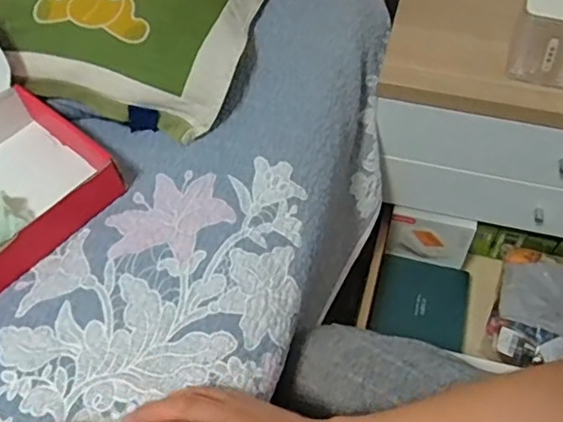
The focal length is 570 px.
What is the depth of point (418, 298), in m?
0.899
